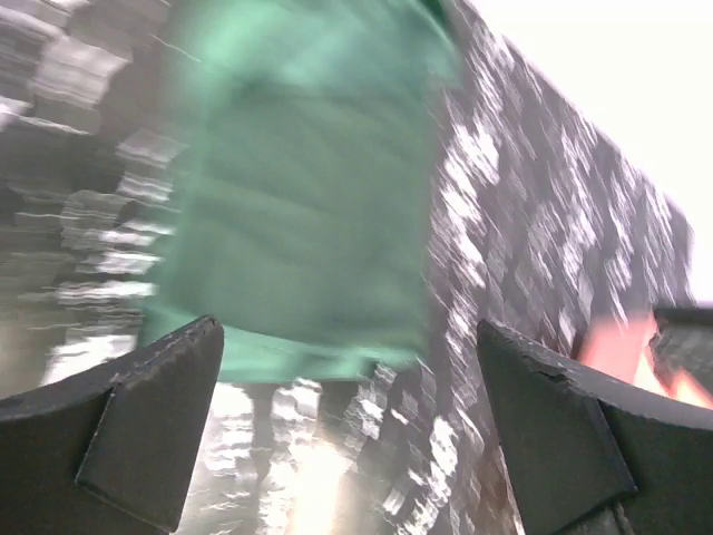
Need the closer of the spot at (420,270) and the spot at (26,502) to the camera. the spot at (26,502)
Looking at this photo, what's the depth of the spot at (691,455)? 5.8 centimeters
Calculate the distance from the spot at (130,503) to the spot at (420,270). 36.8 centimeters
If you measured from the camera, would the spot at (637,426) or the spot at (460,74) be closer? the spot at (637,426)
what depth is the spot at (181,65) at 33.1 centimeters
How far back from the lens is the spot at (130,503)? 8.7 centimeters
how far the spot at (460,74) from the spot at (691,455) 53.3 centimeters
